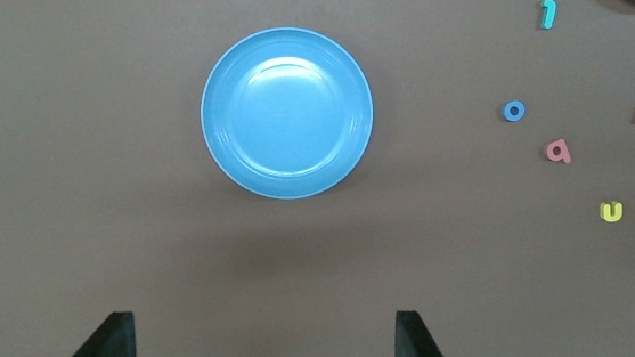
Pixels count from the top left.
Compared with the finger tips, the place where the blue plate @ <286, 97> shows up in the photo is higher.
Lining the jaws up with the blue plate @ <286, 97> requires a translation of 0.1 cm right and 9.6 cm up.
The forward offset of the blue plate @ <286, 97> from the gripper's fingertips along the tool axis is 36.9 cm.
